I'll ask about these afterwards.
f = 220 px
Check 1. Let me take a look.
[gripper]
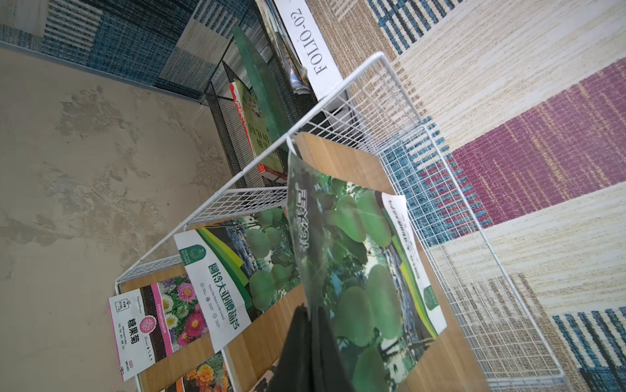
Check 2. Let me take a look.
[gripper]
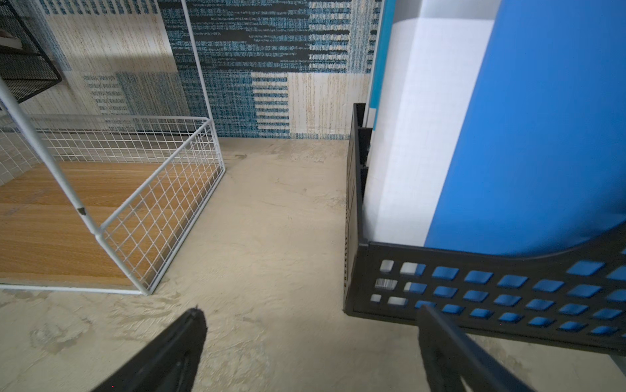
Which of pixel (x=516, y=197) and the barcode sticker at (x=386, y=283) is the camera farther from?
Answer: barcode sticker at (x=386, y=283)
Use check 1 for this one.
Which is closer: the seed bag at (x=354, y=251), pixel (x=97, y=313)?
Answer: seed bag at (x=354, y=251)
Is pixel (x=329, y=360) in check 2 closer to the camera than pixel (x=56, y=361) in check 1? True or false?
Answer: True
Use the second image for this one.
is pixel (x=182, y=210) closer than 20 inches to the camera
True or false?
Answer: True
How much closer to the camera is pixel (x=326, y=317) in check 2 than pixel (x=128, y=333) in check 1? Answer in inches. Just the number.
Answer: 5.7
